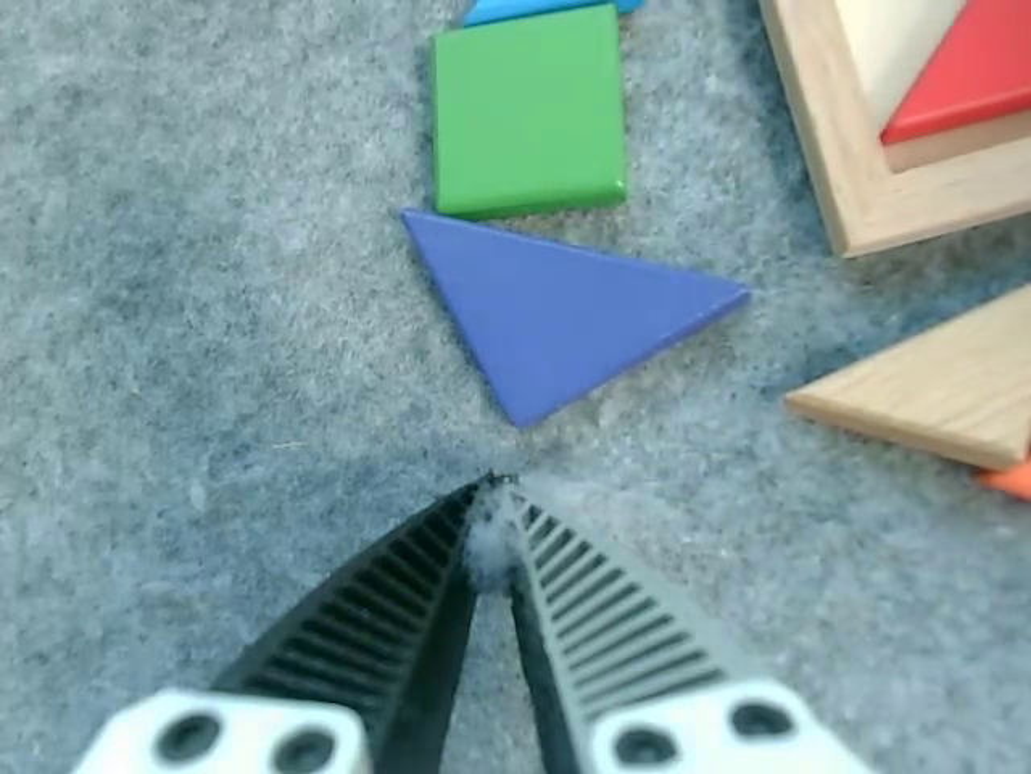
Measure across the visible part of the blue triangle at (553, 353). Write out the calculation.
Real span ~ 3.1 cm
Endpoints: (538, 421), (577, 248)
Span in the image = sqrt((577 - 538)**2 + (421 - 248)**2) = 177 px
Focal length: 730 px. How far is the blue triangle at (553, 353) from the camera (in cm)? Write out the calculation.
Distance = focal length * real span / span in the image = 730 * 3.1 / 177 = 12.8 cm
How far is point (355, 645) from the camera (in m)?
0.090
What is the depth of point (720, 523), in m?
0.127
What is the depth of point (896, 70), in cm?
12.5
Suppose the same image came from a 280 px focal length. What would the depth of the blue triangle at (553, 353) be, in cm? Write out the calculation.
Distance = focal length * real span / span in the image = 280 * 3.1 / 177 = 4.9 cm
